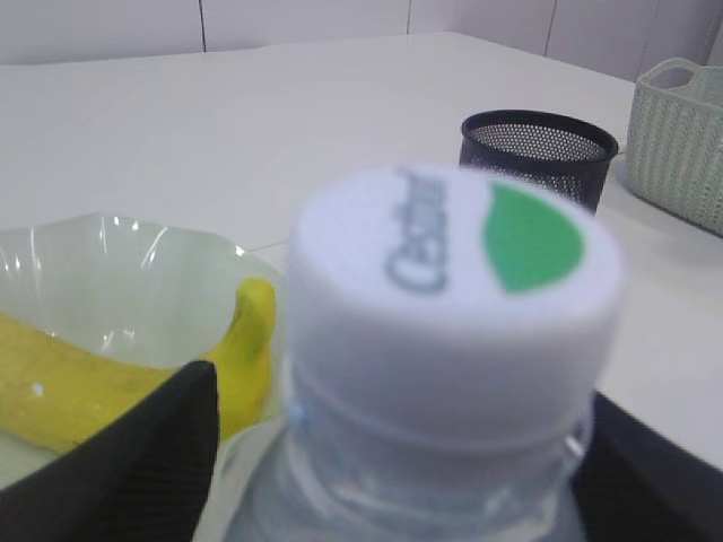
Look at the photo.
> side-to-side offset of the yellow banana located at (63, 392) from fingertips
4.8 inches left
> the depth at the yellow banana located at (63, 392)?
8.8 inches
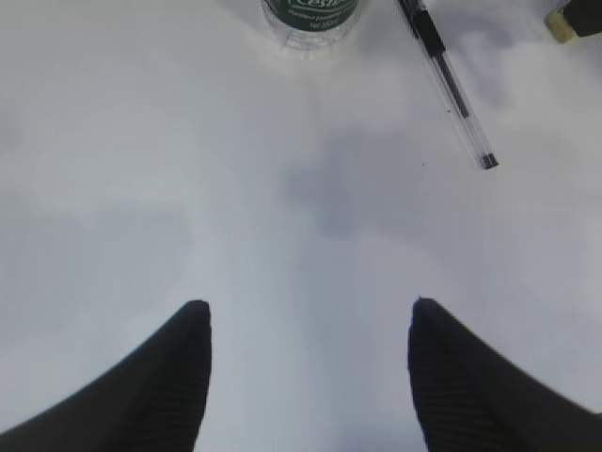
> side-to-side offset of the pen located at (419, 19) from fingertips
2.9 inches right
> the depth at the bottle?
10.4 inches
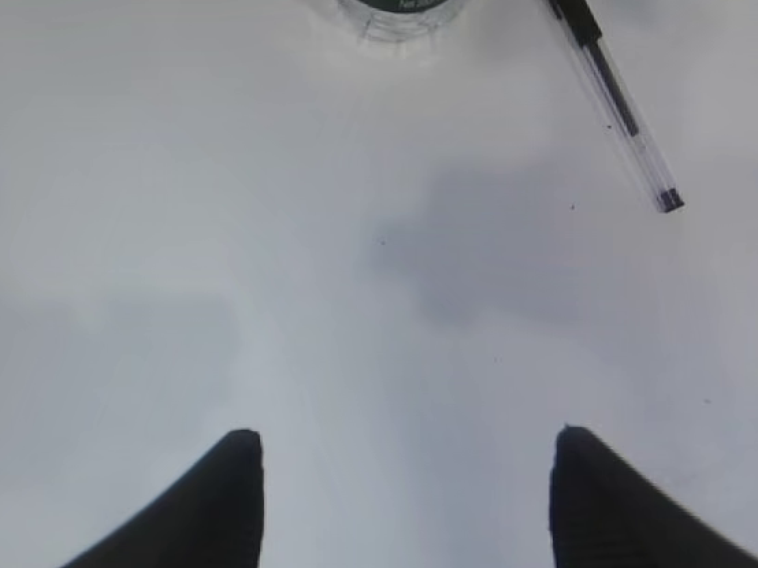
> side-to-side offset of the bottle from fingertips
0.3 inches left
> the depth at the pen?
11.6 inches
